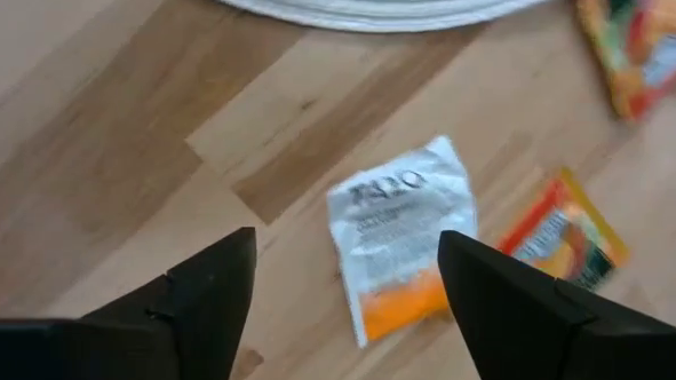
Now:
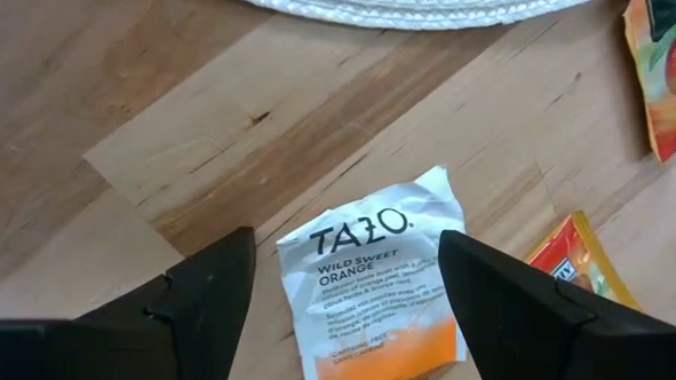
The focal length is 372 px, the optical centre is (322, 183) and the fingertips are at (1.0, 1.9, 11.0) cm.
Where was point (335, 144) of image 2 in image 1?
[363, 122]
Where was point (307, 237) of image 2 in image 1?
[347, 192]
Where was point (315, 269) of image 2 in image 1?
[353, 218]
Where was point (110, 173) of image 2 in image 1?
[203, 152]
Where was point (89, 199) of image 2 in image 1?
[190, 172]
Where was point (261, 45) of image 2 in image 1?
[305, 51]
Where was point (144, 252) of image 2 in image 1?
[228, 210]
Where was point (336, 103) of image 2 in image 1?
[362, 91]
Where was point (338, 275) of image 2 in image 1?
[371, 223]
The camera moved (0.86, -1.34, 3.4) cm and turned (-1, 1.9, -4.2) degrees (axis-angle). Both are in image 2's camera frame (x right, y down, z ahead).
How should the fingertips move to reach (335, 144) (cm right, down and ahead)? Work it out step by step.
In image 1: (363, 122)
Lens distortion: small
With the camera's turn undone = (363, 122) rotated by (1, -1.9, 4.2) degrees = (355, 118)
Parallax in y = 118 − 144 = -26 px
Pixels from centre = 118 − 183 = -65 px
Depth = (focal length × move down − pixels from centre × move ahead) / parallax = (372 × (-1.34) − (-65) × 3.4) / (-26) = (-498.48 − (-221)) / (-26) = -277.48 / (-26) = 10.7 cm
Right of the camera = (x − centre x) × depth / focal length = (335 − 322) × 10.7 / 372 = 0.4 cm
Down from the camera = (y − centre y) × depth / focal length = (144 − 183) × 10.7 / 372 = -1.1 cm
Offset = (right, down, depth) − fingertips = (0.4, -1.1, 10.7) − (1.0, 1.9, 11.0) = (-0.6, -3.0, -0.3) cm
Would closing now pinch that exact spot? no
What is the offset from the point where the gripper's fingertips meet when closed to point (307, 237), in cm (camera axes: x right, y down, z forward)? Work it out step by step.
In image 1: (347, 192)
Lens distortion: small
With the camera's turn undone = (347, 192) rotated by (1, -1.9, 4.2) degrees = (334, 187)
Parallax in y = 187 − 237 = -50 px
Pixels from centre = 187 − 183 = 4 px
Depth = (focal length × move down − pixels from centre × move ahead) / parallax = (372 × (-1.34) − 4 × 3.4) / (-50) = (-498.48 − 13.6) / (-50) = -512.08 / (-50) = 10.2 cm
Right of the camera = (x − centre x) × depth / focal length = (307 − 322) × 10.2 / 372 = -0.4 cm
Down from the camera = (y − centre y) × depth / focal length = (237 − 183) × 10.2 / 372 = 1.5 cm
Offset = (right, down, depth) − fingertips = (-0.4, 1.5, 10.2) − (1.0, 1.9, 11.0) = (-1.4, -0.4, -0.8) cm
Would closing now pinch that exact spot? yes
